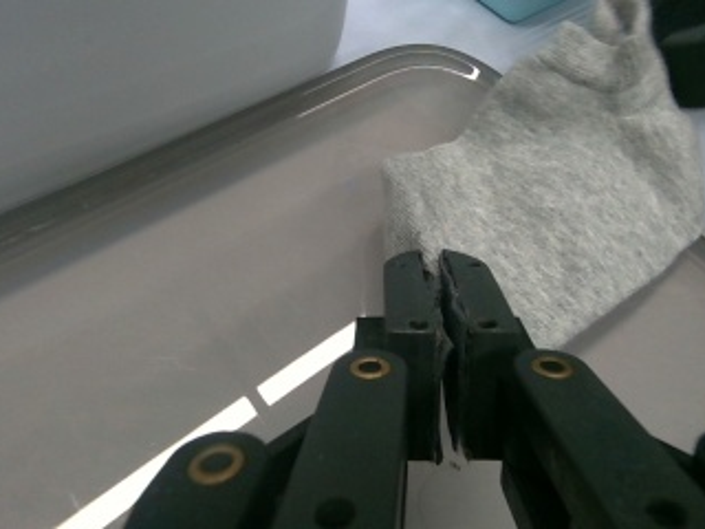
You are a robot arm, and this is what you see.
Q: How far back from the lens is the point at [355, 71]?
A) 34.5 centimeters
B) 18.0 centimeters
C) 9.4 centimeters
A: B
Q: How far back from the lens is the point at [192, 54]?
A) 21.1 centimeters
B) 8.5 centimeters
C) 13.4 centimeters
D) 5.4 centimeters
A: C
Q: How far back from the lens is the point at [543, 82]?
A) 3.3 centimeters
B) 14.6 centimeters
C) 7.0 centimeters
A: B
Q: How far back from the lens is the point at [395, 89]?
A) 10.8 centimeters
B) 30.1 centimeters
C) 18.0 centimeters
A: C
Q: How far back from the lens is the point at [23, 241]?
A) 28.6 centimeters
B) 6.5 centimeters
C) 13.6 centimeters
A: C
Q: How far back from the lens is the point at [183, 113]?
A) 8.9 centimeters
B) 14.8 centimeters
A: B
